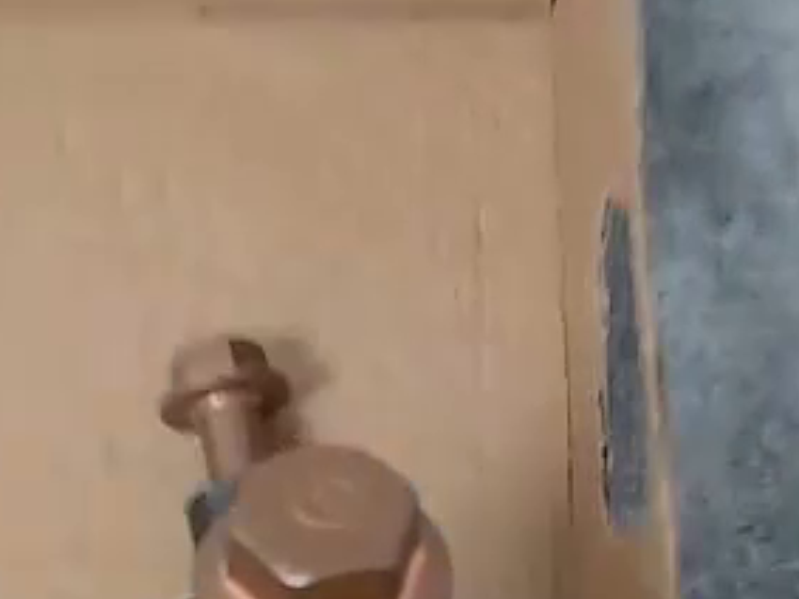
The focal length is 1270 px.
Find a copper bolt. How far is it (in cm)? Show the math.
Location: (230, 391)
Opposite edges: (183, 349), (260, 442)
Apparent size = sqrt((260 - 183)^2 + (442 - 349)^2) = 121 px
Actual size ≈ 1.9 cm
Depth = focal length * actual size / apparent size = 1270 * 1.9 / 121 = 19.9 cm
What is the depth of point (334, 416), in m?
0.210
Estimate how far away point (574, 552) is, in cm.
19.5
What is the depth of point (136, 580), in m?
0.200
